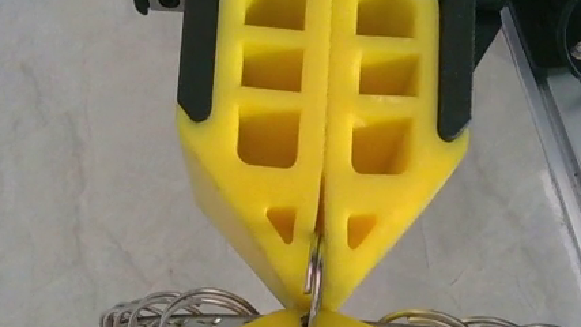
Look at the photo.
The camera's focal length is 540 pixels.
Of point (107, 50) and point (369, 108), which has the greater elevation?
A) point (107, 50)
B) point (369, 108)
B) point (369, 108)
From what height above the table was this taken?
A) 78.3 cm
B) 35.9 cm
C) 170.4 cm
B) 35.9 cm
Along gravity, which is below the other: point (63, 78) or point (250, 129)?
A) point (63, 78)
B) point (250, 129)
A) point (63, 78)
